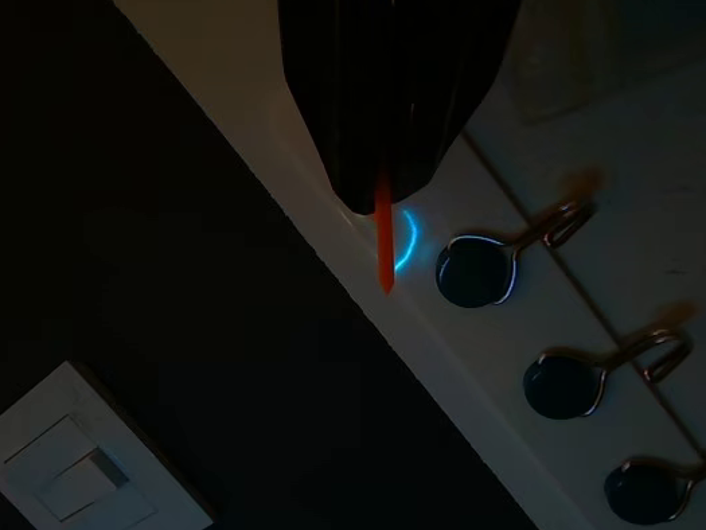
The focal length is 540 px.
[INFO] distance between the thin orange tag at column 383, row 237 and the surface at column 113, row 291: 151 mm.
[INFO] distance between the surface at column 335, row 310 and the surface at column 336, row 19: 141 mm.
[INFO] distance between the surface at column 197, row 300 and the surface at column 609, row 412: 157 mm.
